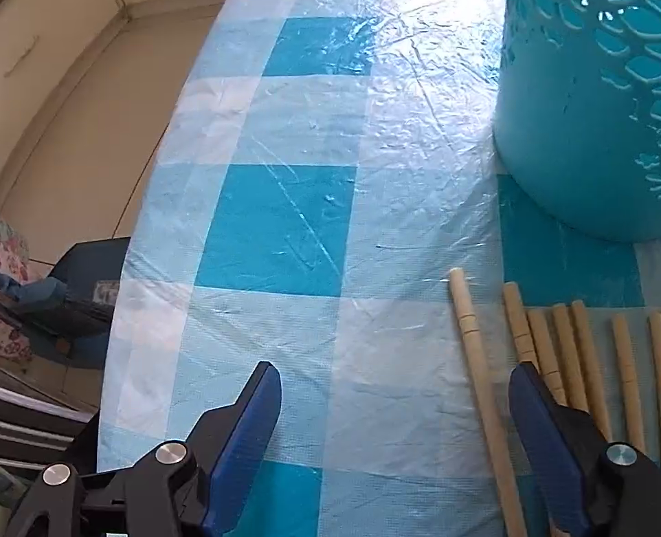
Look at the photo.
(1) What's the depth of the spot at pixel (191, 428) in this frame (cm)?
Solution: 12.8 cm
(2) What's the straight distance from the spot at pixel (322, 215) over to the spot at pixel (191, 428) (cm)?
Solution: 8.9 cm
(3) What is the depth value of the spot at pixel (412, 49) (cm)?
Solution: 19.0 cm
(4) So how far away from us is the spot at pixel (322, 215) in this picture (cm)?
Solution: 15.6 cm
